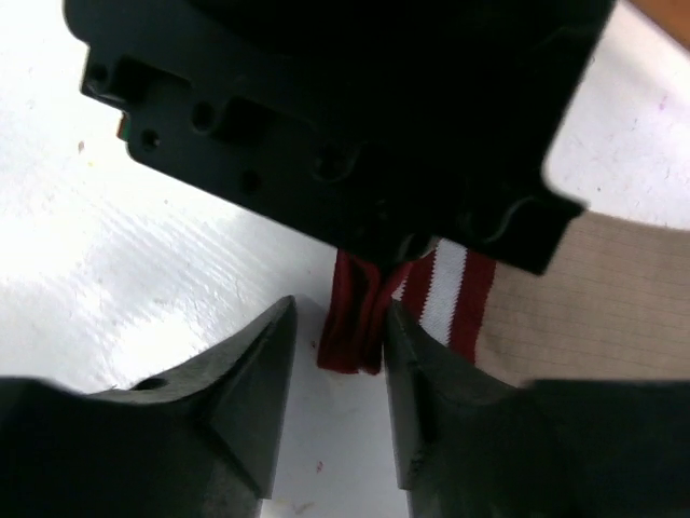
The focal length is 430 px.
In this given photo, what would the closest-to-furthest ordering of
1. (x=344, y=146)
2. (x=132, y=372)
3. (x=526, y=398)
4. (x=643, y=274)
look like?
(x=526, y=398) → (x=344, y=146) → (x=132, y=372) → (x=643, y=274)

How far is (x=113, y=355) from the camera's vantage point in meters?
0.144

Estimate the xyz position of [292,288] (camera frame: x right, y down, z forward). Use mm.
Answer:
(-22, 12, 154)

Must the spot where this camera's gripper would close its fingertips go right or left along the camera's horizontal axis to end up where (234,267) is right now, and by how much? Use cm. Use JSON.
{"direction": "left", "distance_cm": 3.7}

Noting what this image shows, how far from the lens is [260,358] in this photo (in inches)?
3.74

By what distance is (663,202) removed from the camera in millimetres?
177

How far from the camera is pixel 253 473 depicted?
3.58 inches

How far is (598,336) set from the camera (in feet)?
0.549

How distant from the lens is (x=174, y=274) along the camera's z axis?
0.149m

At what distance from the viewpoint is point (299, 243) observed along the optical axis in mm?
156

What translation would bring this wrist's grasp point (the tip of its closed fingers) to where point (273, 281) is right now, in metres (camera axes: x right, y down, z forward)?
(-0.024, -0.010, 0.004)

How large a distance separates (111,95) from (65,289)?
0.105 m

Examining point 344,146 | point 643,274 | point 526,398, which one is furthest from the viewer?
point 643,274

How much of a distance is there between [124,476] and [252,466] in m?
0.047

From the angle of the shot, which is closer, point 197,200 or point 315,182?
point 315,182

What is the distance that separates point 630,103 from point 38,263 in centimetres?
23.9

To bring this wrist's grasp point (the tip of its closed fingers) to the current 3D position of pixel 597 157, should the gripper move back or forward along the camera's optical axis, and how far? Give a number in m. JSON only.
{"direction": "forward", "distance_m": 0.026}

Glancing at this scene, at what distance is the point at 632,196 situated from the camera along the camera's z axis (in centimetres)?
17.5

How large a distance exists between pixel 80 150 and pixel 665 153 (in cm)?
23.3

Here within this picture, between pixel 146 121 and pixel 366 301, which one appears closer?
pixel 146 121

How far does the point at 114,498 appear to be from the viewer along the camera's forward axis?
0.150 ft

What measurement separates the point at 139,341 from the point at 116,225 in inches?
1.64

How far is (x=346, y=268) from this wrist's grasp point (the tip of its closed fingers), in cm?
1.6

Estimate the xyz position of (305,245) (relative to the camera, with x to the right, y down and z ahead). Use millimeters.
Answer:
(-18, -4, 156)

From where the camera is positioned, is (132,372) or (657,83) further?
(657,83)

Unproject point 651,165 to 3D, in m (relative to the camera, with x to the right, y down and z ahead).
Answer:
(0.127, -0.039, 0.178)

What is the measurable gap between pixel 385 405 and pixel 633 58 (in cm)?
18.0
